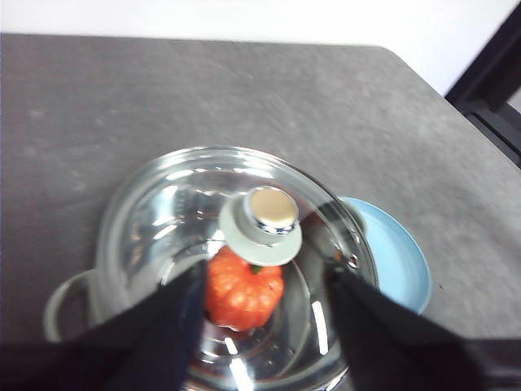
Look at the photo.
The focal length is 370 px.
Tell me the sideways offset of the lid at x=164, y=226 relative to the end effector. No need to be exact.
I'd say 10 cm to the left.
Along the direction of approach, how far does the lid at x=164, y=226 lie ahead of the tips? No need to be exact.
21 cm.
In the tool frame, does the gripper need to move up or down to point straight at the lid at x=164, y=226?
It's down.
